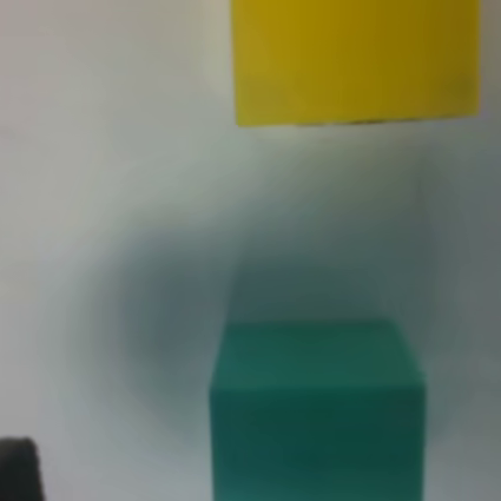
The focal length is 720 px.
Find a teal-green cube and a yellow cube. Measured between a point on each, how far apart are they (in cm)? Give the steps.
Teal-green cube: at (317, 403), depth ≈ 13.1 cm
Yellow cube: at (317, 61), depth ≈ 11.6 cm
Difference in the image plane ≈ 5.8 cm
Depth difference = 13.1 - 11.6 = 1.5 cm
Straight-line distance = sqrt(difference in the image plane^2 + depth difference^2) = sqrt(5.8^2 + 1.5^2) = 6.0 cm
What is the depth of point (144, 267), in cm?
16.2
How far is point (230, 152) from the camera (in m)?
0.157
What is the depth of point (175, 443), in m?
0.171
